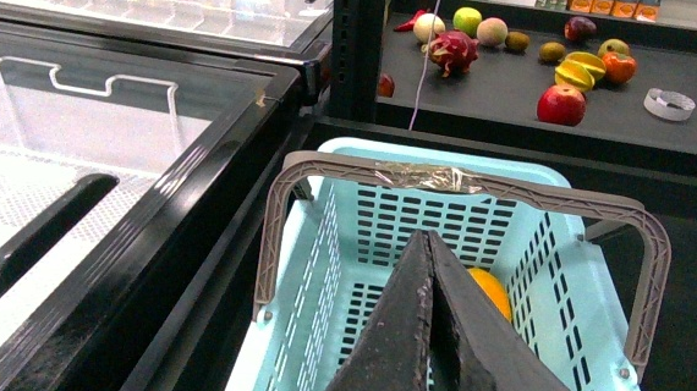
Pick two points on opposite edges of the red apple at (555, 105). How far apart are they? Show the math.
Real size ≈ 9.6 cm
Opposite edges: (537, 105), (585, 105)
Apparent size = 585 − 537 = 48 px
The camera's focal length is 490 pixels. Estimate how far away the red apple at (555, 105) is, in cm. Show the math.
Distance from the camera = focal length × real size / apparent size = 490 × 9.6 / 48 = 98.0 cm
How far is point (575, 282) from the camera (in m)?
0.44
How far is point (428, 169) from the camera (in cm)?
33.5
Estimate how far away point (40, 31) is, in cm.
85.4
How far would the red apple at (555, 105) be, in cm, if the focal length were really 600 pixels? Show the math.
Distance from the camera = focal length × real size / apparent size = 600 × 9.6 / 48 = 120.0 cm
